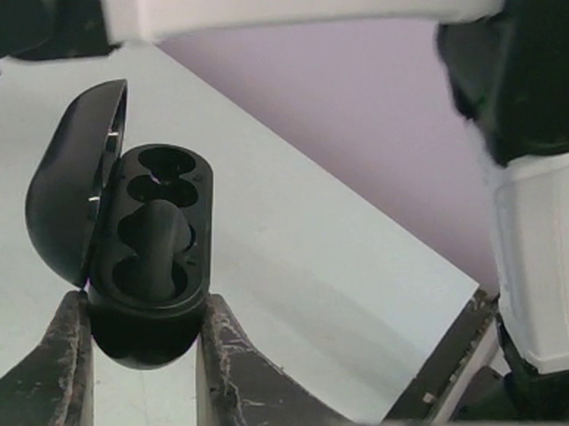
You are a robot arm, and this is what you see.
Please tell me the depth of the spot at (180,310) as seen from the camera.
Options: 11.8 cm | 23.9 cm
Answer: 11.8 cm
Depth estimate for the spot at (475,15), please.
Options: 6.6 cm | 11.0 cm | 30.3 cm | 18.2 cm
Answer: 30.3 cm
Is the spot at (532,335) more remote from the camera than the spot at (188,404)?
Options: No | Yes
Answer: Yes
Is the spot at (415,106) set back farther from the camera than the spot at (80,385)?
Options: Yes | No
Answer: Yes
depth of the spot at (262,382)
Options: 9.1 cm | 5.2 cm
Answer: 9.1 cm
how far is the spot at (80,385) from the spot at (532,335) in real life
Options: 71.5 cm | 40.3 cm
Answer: 40.3 cm
